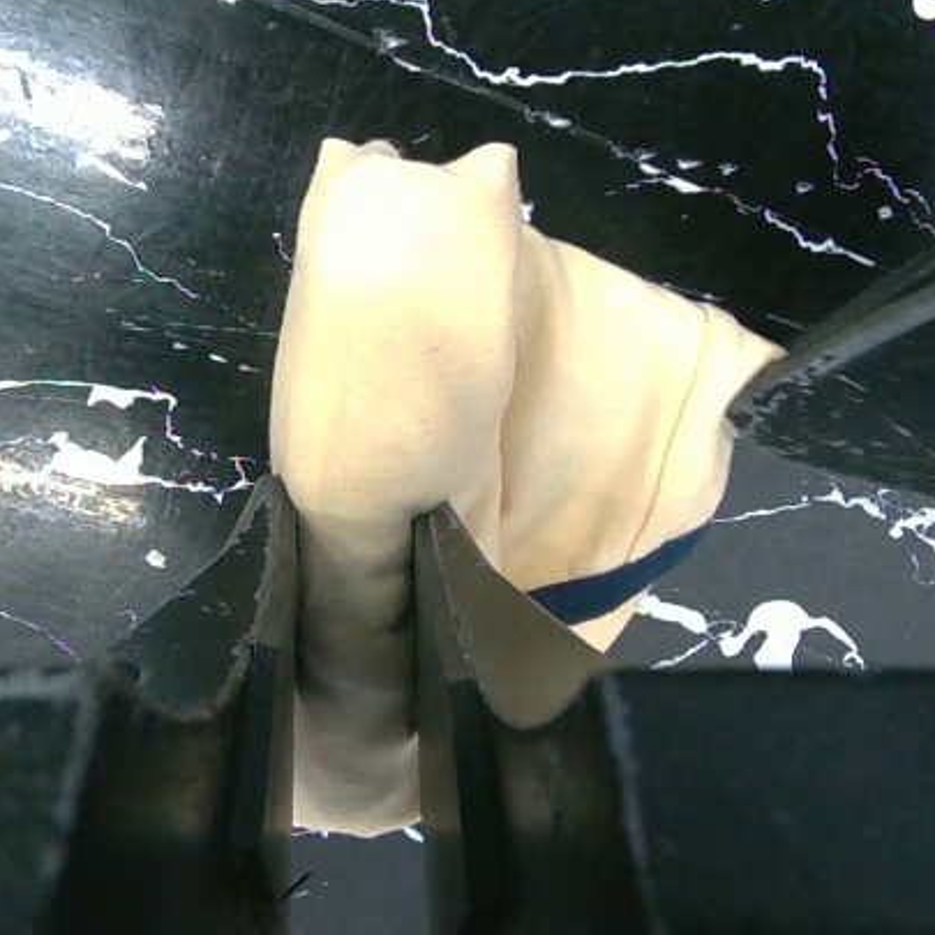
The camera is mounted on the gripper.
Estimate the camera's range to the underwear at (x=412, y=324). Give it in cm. 12.2 centimeters.
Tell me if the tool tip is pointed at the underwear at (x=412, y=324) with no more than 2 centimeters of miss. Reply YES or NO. NO.
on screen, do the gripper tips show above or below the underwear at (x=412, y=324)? Below.
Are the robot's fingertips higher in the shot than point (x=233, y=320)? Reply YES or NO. NO.
